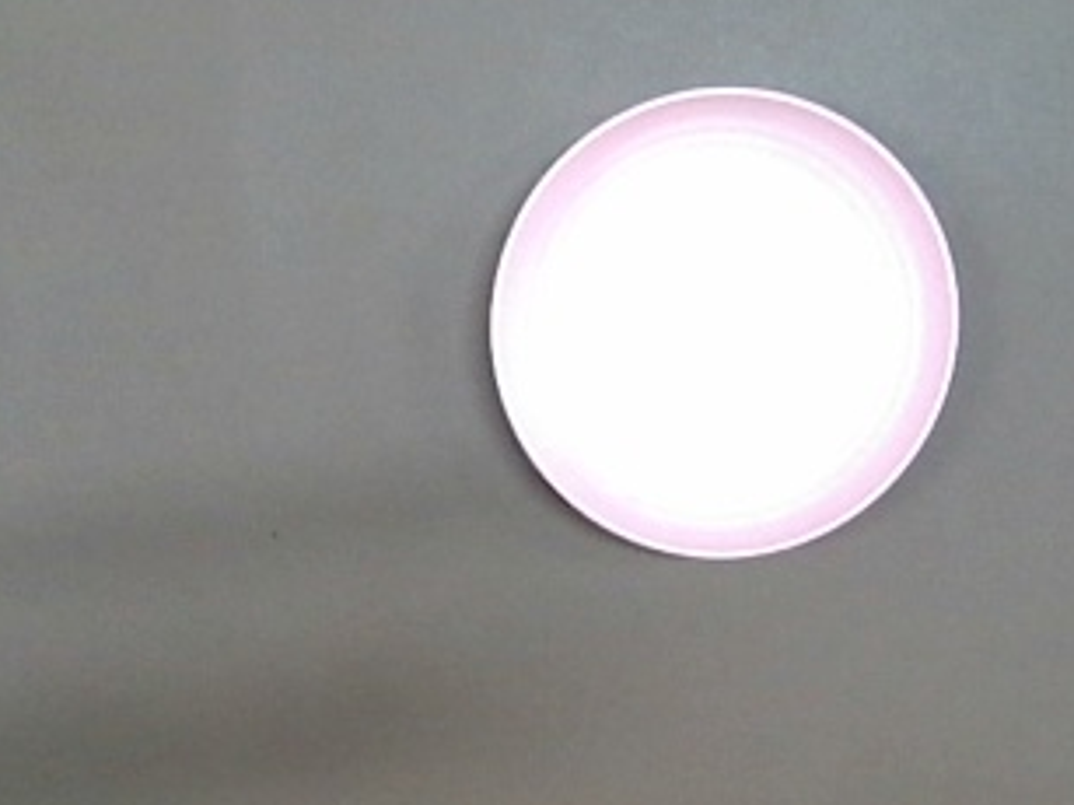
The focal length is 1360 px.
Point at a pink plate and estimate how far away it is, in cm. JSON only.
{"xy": [725, 274], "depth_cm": 58.6}
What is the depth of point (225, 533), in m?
0.613
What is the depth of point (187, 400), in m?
0.603
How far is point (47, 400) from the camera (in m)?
0.603
